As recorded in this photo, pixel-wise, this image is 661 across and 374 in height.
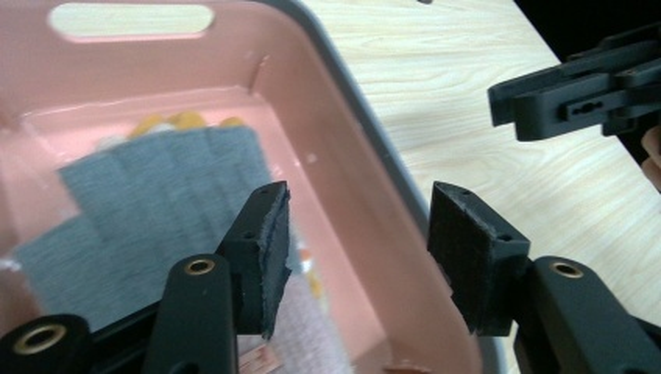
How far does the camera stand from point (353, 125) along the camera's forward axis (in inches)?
8.26

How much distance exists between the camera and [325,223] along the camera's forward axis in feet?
0.837

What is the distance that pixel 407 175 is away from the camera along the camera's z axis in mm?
190

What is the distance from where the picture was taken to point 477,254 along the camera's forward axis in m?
0.075

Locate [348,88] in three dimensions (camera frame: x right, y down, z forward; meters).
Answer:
(0.011, -0.060, 0.206)

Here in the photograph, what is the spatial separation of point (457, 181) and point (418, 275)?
6.78 inches

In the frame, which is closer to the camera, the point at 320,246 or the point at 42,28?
the point at 42,28

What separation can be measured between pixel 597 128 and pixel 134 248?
62.7cm

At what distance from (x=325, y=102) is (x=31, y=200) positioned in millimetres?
180

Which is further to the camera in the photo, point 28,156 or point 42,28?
point 28,156

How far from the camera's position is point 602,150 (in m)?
0.491

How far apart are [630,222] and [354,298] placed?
422mm

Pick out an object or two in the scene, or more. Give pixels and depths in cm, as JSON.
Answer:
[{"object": "grey sock", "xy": [155, 203], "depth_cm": 15.9}, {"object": "slot handle", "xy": [128, 17], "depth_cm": 26.8}]

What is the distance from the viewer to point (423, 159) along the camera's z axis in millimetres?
334

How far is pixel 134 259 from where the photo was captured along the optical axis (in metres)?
0.137

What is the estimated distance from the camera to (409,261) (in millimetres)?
199

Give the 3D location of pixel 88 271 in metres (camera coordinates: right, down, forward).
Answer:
(-0.095, 0.033, 0.132)

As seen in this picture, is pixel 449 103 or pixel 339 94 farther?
pixel 449 103
